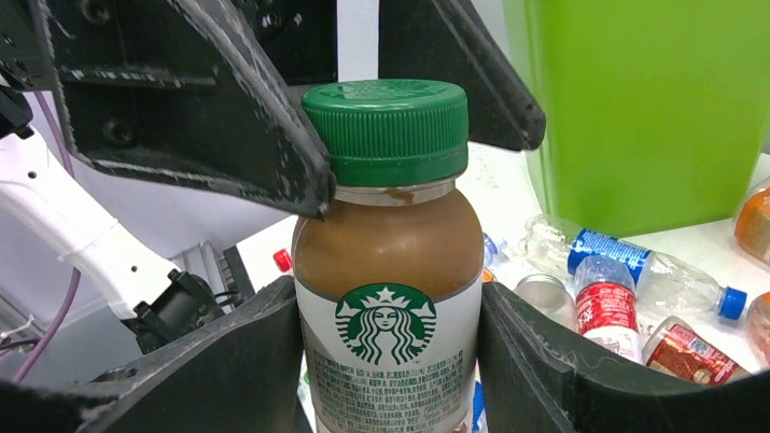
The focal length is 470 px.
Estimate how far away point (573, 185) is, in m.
0.541
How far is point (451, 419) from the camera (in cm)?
12.8
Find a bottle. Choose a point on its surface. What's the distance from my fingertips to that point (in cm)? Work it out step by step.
Where the fingertips would meet: pixel (389, 289), depth: about 14.9 cm
Bottle: pixel (388, 280), depth: about 10.5 cm
Forward = object depth - fingertip depth = 10.5 - 14.9 = -4.4 cm
Right of the fingertips: about 0.0 cm
Down from the fingertips: about -0.7 cm
Straight-line distance = sqrt(forward^2 + right^2 + down^2) = sqrt((-4.4)^2 + 0.0^2 + (-0.7)^2) = 4.5 cm
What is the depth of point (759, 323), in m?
0.424
